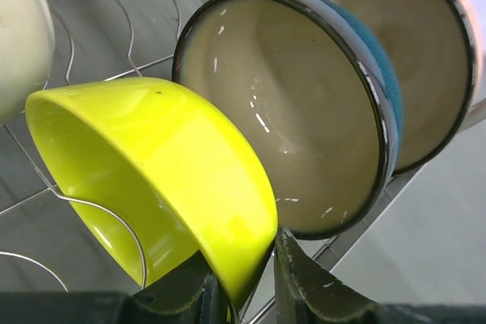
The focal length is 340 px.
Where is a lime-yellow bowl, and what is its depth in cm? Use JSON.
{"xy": [141, 148], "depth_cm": 9.0}
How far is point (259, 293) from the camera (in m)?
0.247
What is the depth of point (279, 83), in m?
0.197
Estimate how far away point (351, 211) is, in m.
0.157
